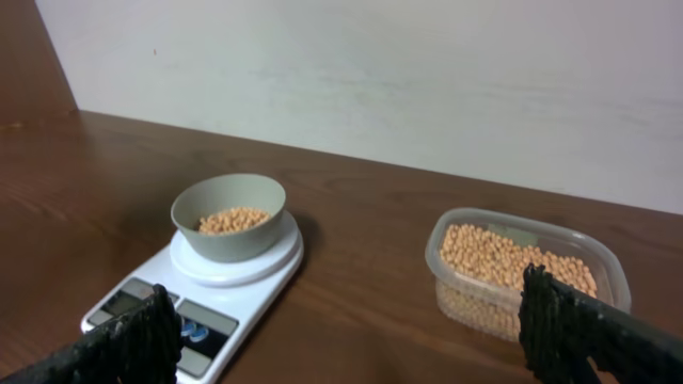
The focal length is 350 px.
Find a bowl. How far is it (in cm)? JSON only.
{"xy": [238, 190], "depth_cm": 42.5}
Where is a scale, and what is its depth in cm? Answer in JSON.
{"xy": [221, 292], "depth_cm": 34.2}
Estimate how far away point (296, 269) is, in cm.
39.0
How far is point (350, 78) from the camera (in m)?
0.595
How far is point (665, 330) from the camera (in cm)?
33.2
